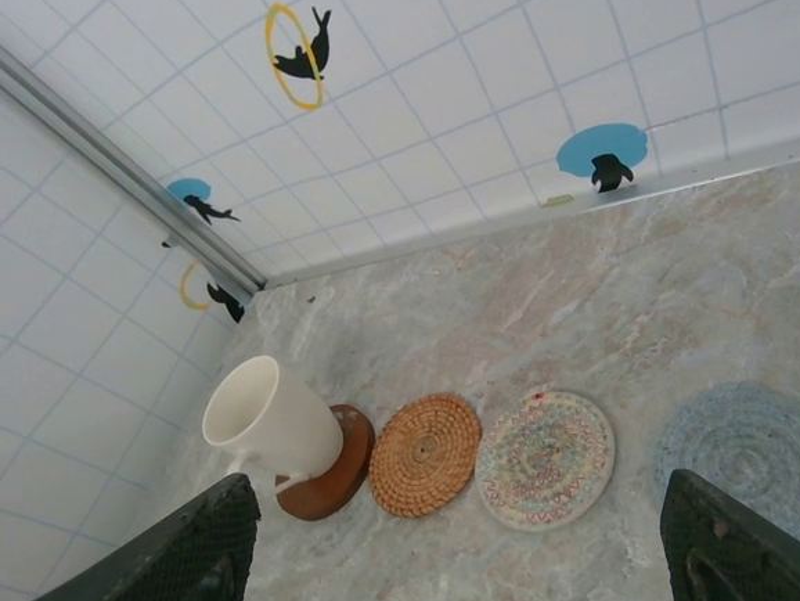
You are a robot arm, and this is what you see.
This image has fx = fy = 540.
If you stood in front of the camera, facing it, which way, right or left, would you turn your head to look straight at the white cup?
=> right
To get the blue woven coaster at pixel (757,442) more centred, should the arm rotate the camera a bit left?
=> no
